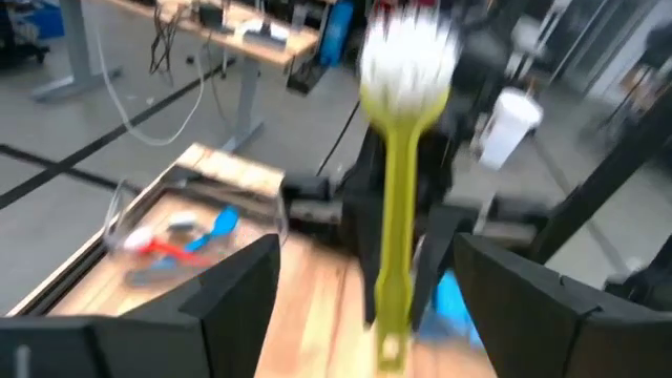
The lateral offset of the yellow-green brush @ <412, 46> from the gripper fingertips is 2.0 cm right.
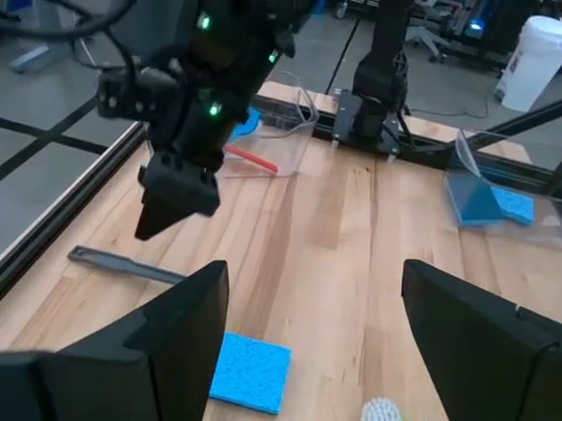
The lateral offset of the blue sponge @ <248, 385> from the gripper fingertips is 4.4 cm left.
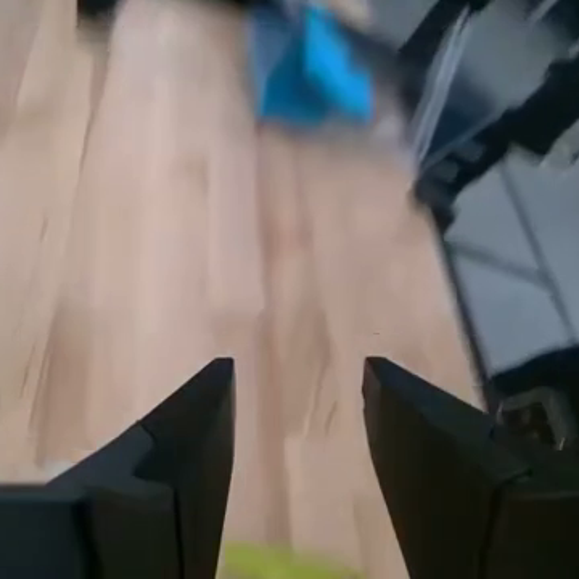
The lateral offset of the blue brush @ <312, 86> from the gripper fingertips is 4.0 cm right.
